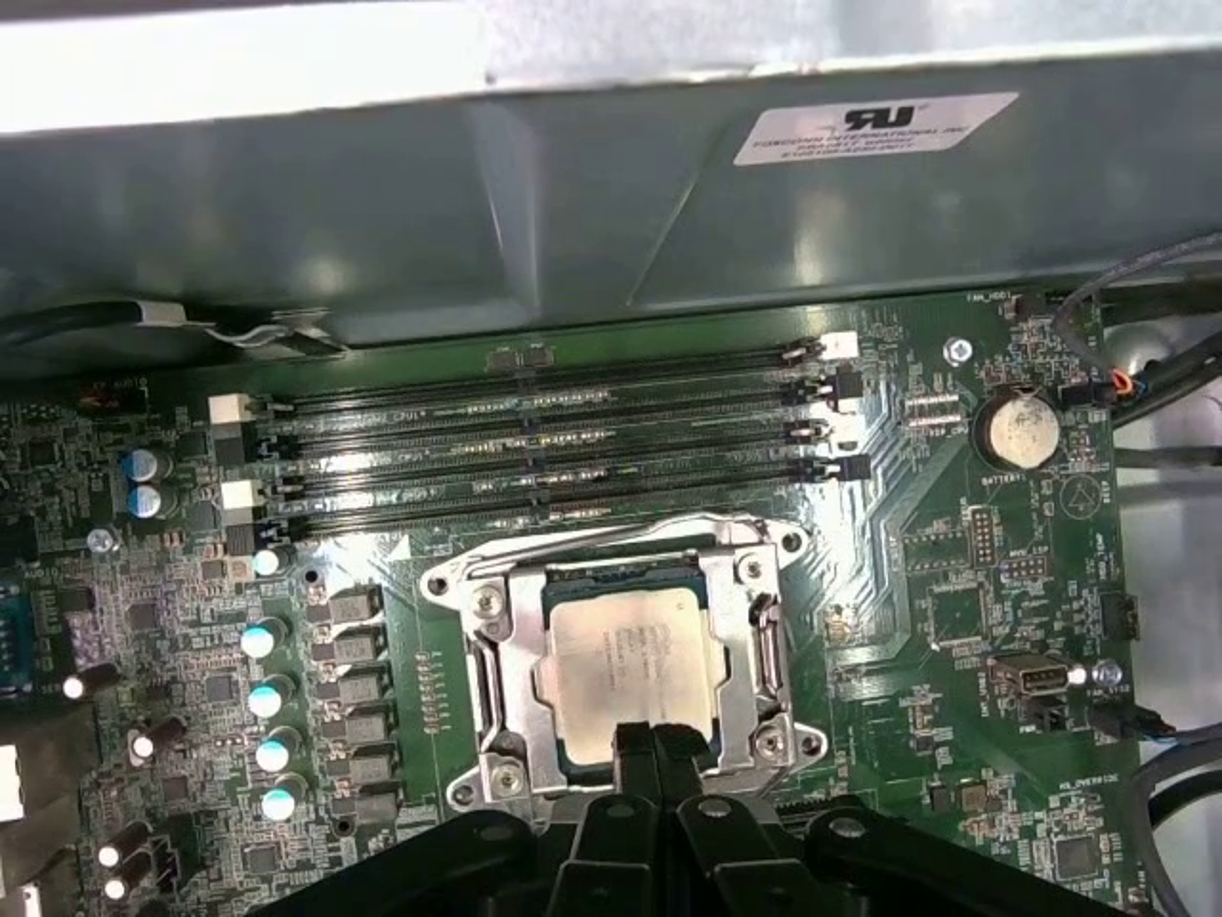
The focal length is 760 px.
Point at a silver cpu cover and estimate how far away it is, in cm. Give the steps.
Location: (680, 640)
Edges: (470, 686), (784, 645)
Apparent span = √((784 − 470)² + (686 − 645)²) = 317 px
True span ≈ 8.2 cm
Distance = focal length × true span / apparent span = 760 × 8.2 / 317 = 19.7 cm
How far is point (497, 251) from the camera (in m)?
0.138
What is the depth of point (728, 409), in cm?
20.0
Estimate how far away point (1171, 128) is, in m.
0.104
